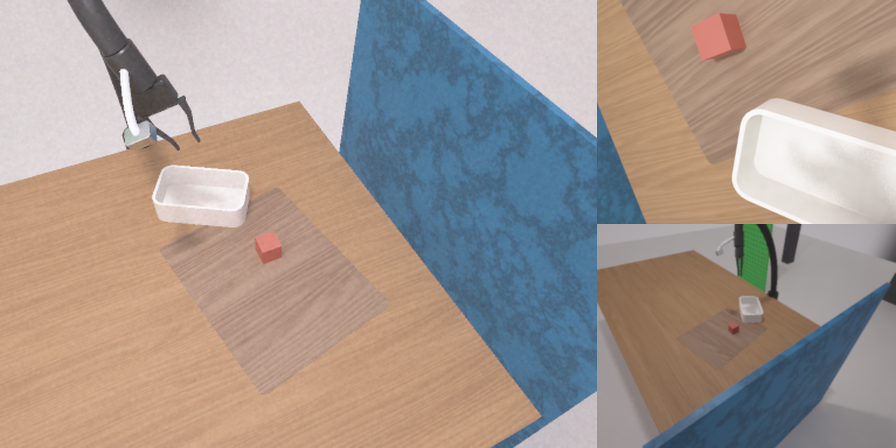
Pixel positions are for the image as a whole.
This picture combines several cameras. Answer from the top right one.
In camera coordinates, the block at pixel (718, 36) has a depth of 37.5 centimeters.
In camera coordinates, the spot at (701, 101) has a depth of 47.1 centimeters.
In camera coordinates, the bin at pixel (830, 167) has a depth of 40.3 centimeters.
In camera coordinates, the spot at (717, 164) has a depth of 49.1 centimeters.
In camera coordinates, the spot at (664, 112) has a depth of 51.1 centimeters.
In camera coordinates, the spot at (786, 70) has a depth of 39.8 centimeters.
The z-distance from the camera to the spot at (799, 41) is 38.0 centimeters.
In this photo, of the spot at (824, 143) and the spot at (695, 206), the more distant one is the spot at (695, 206).
